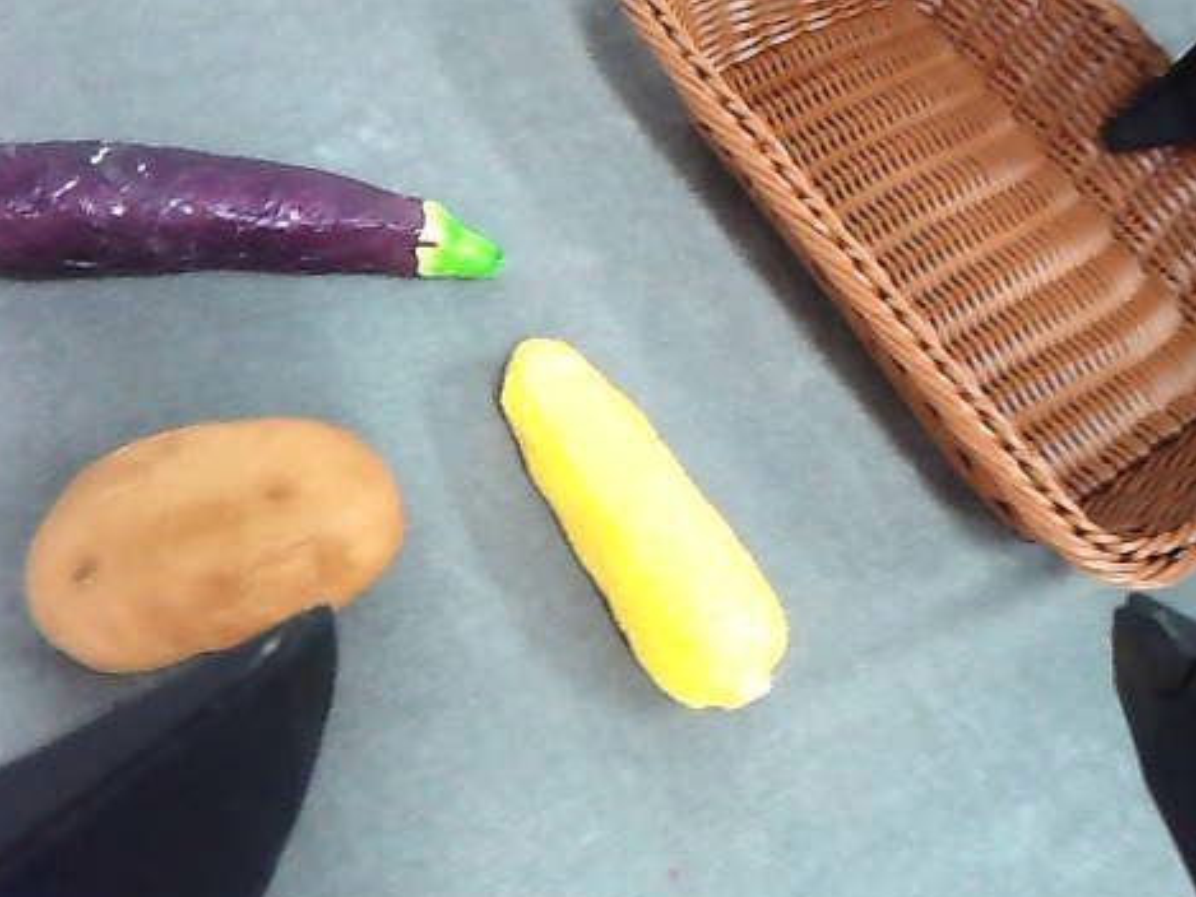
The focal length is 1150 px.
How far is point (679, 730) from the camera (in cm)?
35.6
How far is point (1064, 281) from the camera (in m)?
0.478
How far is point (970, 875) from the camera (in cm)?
35.8
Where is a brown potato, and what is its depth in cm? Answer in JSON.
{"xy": [207, 531], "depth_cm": 29.2}
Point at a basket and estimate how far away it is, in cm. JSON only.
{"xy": [1136, 340], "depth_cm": 47.1}
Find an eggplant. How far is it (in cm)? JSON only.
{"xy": [72, 205], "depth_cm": 34.7}
